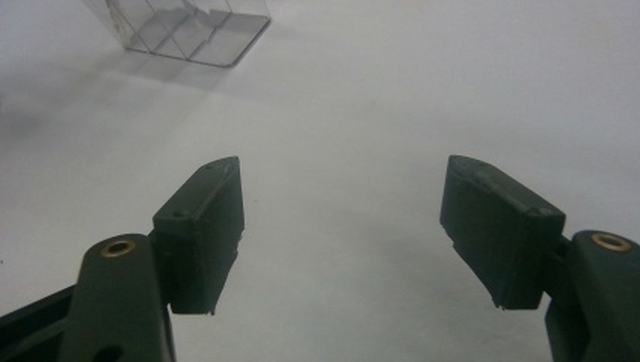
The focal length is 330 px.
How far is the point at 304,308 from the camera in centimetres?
13.2

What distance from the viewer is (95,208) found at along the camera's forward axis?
0.187 metres

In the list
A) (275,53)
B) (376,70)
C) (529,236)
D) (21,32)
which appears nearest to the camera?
(529,236)

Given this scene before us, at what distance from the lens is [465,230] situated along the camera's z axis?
8.7 cm

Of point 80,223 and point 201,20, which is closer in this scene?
point 80,223

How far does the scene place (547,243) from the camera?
6.9 cm

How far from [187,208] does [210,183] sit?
1.3cm

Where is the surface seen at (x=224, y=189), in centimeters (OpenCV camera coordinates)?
(-2.5, 0.2, 8.6)

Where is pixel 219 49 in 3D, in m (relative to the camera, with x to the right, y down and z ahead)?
(-0.068, -0.090, 0.222)

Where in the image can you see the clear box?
(187,26)

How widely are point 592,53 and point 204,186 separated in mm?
201

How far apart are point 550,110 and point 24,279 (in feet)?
0.915

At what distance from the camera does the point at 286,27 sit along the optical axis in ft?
0.790

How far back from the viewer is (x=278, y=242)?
0.493 ft

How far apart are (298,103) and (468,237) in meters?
0.136

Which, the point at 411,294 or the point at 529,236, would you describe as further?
the point at 411,294

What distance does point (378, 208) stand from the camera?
0.486 feet

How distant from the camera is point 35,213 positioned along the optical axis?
0.196 metres
